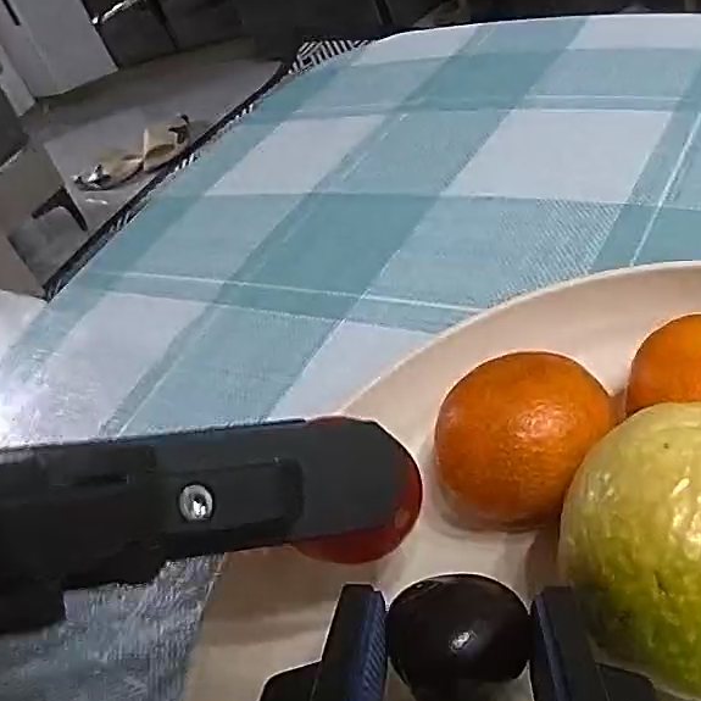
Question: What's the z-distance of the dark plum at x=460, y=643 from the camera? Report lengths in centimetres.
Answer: 11.6 cm

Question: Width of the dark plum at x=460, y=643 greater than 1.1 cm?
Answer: yes

